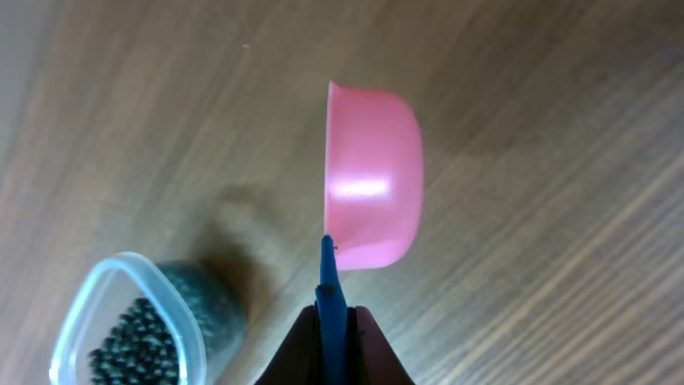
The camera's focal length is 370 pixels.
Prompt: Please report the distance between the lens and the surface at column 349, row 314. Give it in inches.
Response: 3.4 inches

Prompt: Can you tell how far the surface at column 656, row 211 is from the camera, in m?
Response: 0.178 meters

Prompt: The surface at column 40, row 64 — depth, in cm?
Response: 40.8 centimeters

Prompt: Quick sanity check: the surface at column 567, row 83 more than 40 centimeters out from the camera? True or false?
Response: false

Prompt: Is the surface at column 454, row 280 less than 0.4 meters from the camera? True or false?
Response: true

